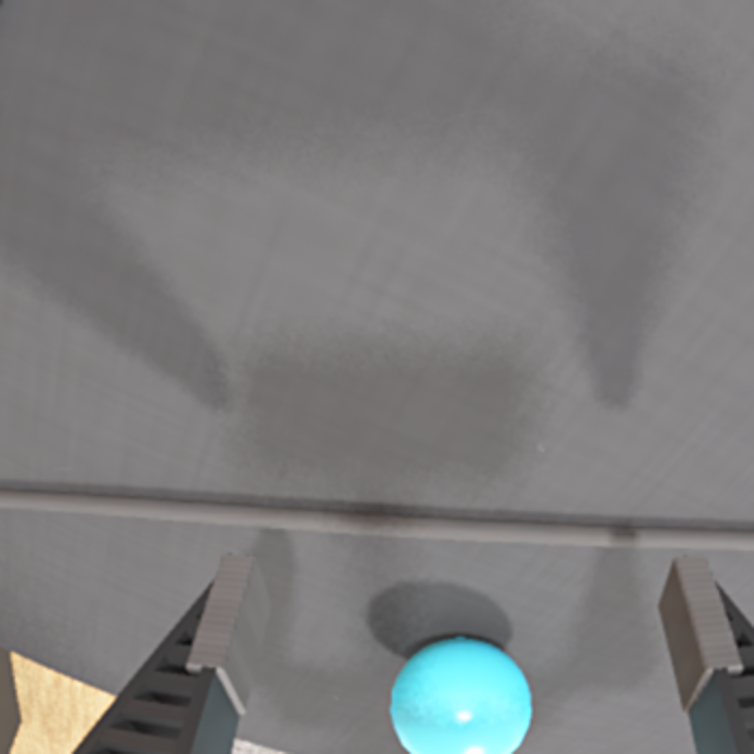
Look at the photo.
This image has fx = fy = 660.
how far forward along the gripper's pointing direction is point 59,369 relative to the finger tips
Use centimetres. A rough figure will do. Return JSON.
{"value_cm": 4}
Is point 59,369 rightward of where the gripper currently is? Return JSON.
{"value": false}
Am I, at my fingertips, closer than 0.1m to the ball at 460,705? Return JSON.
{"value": true}
